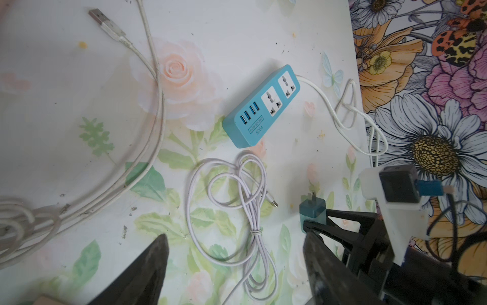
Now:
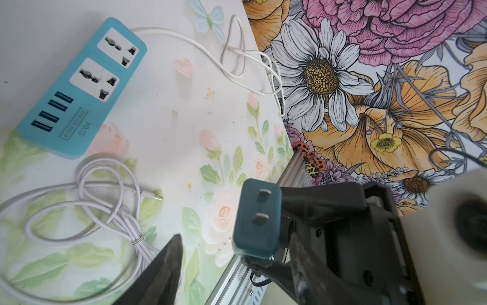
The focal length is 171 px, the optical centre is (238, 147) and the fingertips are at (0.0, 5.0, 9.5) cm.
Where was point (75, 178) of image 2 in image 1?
[236, 162]
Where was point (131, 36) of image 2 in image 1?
[294, 79]
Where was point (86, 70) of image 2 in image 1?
[269, 93]
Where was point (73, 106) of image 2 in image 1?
[258, 113]
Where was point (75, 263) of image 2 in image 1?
[217, 225]
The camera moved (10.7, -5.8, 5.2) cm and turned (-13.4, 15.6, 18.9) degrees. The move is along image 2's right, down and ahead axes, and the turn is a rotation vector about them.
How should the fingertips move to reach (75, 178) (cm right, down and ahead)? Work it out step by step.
Same point in image 1: (236, 162)
Lens distortion: small
Corrected for the turn = (236, 162) rotated by (13.4, -15.6, -18.9) degrees = (187, 130)
Disparity in x = 187 - 75 = 112 px
Pixels from centre = 187 - 238 = -51 px
Depth = (focal length × move right - pixels from centre × move ahead) / disparity = (171 × 10.7 - (-51) × 5.2) / 112 = (1829.7 - (-265.2)) / 112 = 2094.9 / 112 = 18.7 cm
Right of the camera ≈ -17.8 cm
Down from the camera ≈ 3.2 cm
Offset = (right, down, depth) - fingertips = (-17.8, 3.2, 18.7) - (0.0, 5.0, 9.5) = (-17.8, -1.8, 9.2) cm
Would closing now pinch that exact spot? no
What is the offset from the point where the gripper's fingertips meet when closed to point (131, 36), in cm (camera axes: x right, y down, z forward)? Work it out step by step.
Same point in image 1: (294, 79)
Lens distortion: small
Corrected for the turn = (294, 79) rotated by (13.4, -15.6, -18.9) degrees = (216, 22)
Disparity in x = 216 - 131 = 85 px
Pixels from centre = 216 - 238 = -22 px
Depth = (focal length × move right - pixels from centre × move ahead) / disparity = (171 × 10.7 - (-22) × 5.2) / 85 = (1829.7 - (-114.4)) / 85 = 1944.1 / 85 = 22.9 cm
Right of the camera ≈ -14.3 cm
Down from the camera ≈ -13.9 cm
Offset = (right, down, depth) - fingertips = (-14.3, -13.9, 22.9) - (0.0, 5.0, 9.5) = (-14.3, -18.9, 13.4) cm
Would closing now pinch that exact spot? no
